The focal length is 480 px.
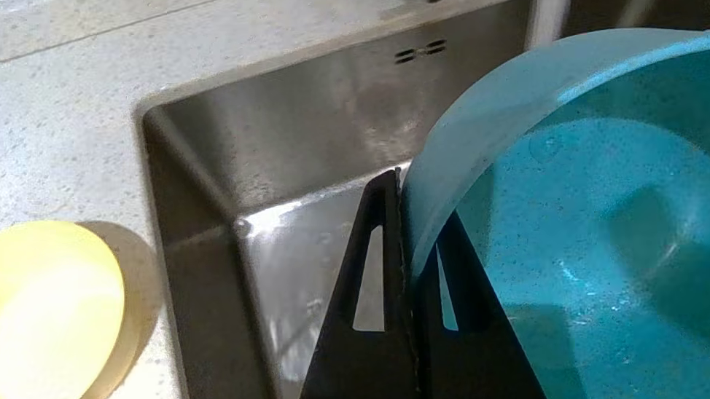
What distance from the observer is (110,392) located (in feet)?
0.87

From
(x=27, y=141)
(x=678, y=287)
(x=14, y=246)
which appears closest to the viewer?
(x=678, y=287)

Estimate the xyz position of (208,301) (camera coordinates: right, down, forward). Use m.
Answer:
(-0.118, 0.082, 0.377)

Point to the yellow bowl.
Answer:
[12,328]

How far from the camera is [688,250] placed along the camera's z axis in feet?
0.49

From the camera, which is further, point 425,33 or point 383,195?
point 425,33

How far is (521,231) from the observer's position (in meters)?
0.16

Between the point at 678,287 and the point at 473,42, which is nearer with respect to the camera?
the point at 678,287

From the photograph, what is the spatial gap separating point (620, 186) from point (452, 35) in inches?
12.83

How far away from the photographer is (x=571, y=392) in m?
0.15

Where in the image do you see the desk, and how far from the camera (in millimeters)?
(32, 130), 374 millimeters

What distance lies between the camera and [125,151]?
0.36 m

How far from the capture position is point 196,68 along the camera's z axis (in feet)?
1.33

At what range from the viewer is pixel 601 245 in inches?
6.31

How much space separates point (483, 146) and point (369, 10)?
0.38m

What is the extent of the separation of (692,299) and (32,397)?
0.34m

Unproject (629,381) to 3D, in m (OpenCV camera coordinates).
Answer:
(0.086, 0.057, 0.146)

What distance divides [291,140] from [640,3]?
0.37 meters

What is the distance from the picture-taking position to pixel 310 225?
21.38 inches
